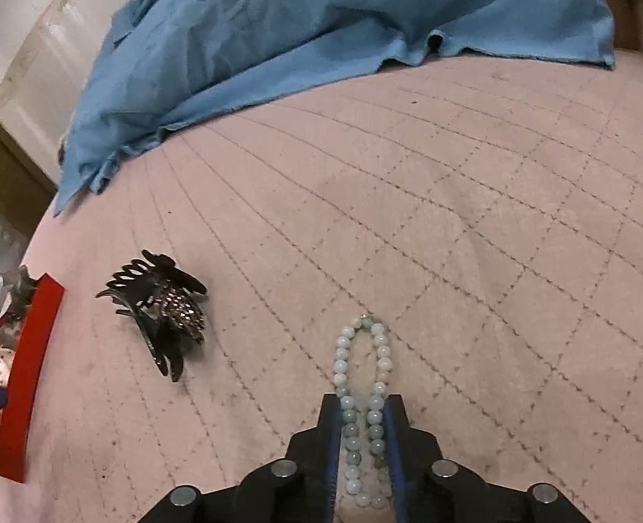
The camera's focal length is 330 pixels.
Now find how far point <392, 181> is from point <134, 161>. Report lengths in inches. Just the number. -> 18.7
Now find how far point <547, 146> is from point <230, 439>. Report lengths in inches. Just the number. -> 9.7
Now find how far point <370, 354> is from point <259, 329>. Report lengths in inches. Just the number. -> 2.4
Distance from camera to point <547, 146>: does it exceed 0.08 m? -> Yes
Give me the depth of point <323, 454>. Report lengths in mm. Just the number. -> 80
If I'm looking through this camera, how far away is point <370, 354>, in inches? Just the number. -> 5.2
